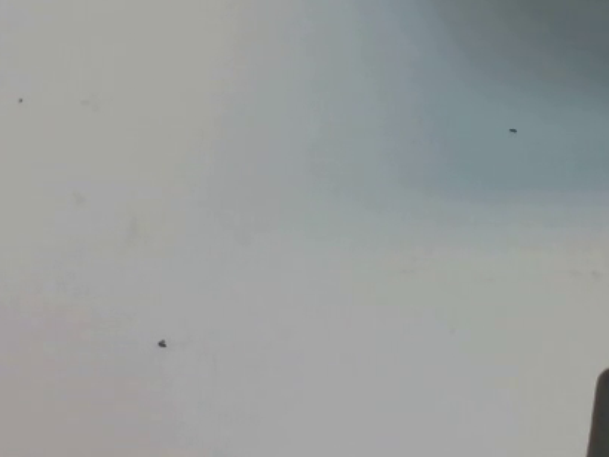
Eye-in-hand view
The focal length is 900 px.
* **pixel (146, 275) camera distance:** 0.303 m
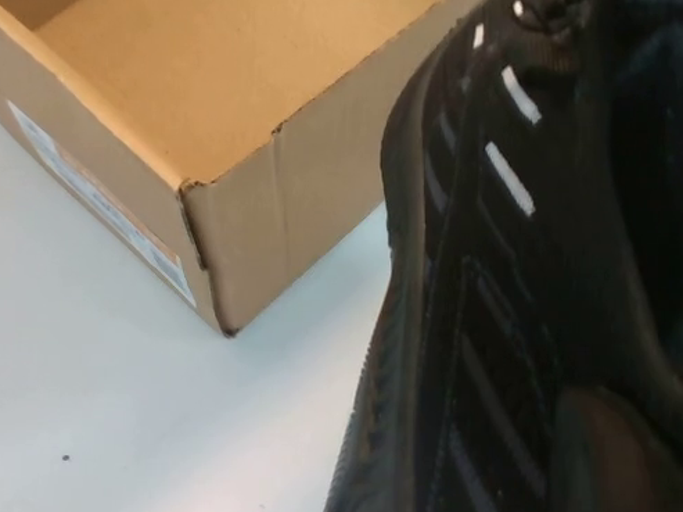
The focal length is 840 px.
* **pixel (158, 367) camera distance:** 0.369 m
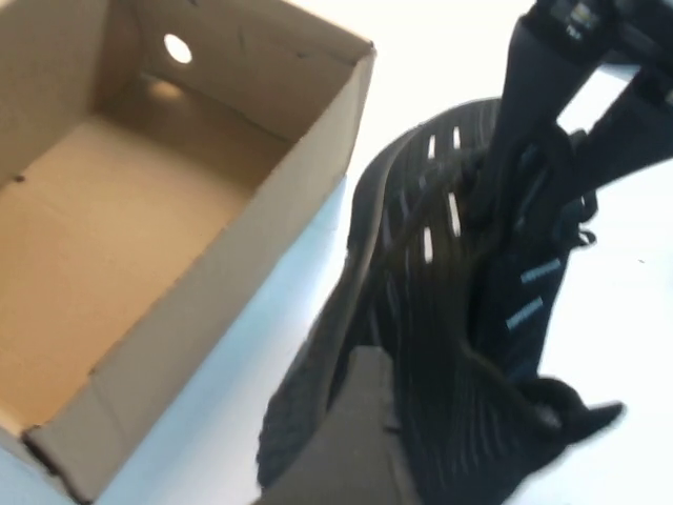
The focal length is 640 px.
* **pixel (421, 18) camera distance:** 0.654 m
